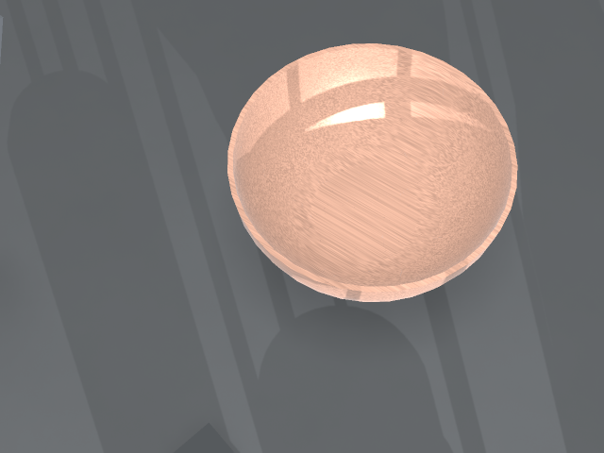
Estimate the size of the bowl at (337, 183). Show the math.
Actual span ≈ 15.8 cm
Edges: (242, 222), (503, 118)
Apparent span = √((503 - 242)² + (222 - 118)²) = 281 px
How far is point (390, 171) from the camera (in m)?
0.564
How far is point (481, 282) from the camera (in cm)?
53.4
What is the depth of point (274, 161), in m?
0.546
